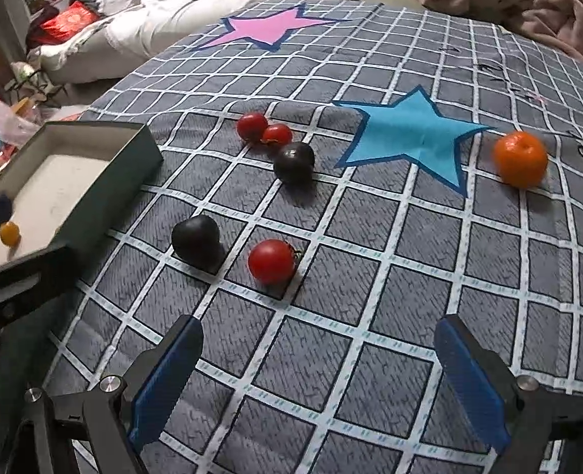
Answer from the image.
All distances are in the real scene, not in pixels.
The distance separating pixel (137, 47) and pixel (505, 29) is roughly 1484 mm.
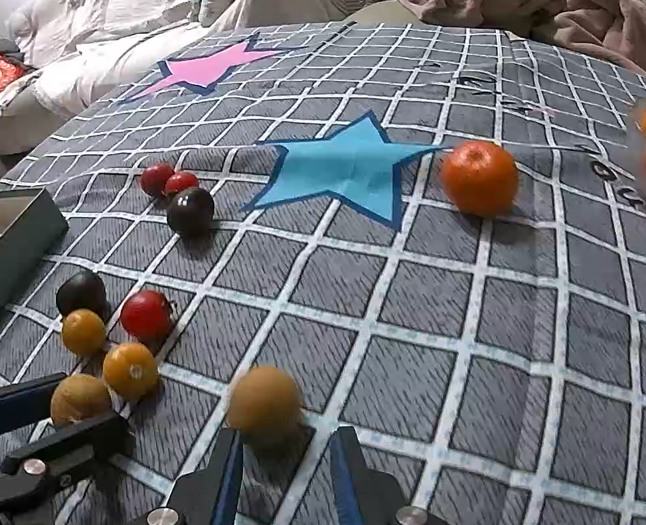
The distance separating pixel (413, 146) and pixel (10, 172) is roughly 417 mm.
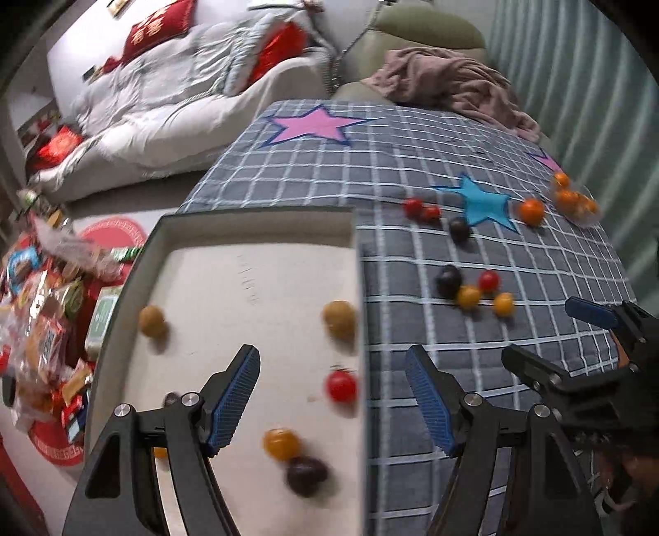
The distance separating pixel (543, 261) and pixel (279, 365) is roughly 318 mm.
